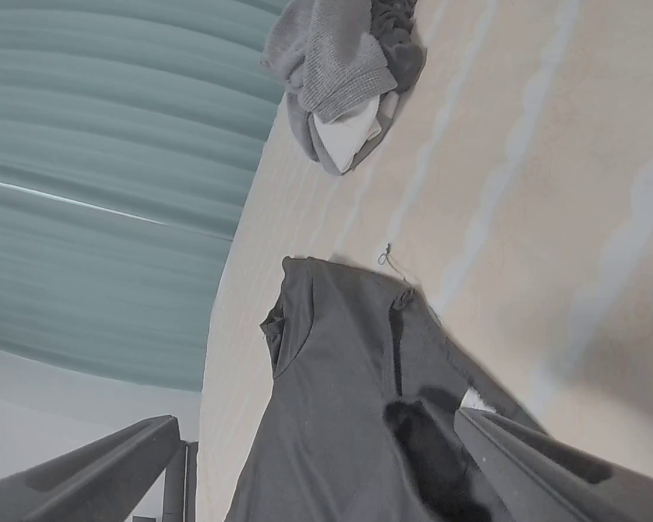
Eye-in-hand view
### Quick sanity check: the point at (376,124) more than 0.1 meters out from the camera? Write 1 for yes and 0 for no.
1

### From the camera, how far is the point at (48,264)? [m]
1.47 meters

### Which is closer to the camera if you compare the point at (131,198) and the point at (455,32)?
the point at (455,32)

### Tell me the distance between the camera and the point at (199,287). [m]
1.86 meters

### In the actual world, the point at (143,79) is how far from the point at (48,264)? [m]
1.31 meters

### closest to cam between the point at (143,79) and the point at (133,168)?
the point at (143,79)

### Work out how far the point at (199,287) is from the point at (133,168). [m]
0.85 meters

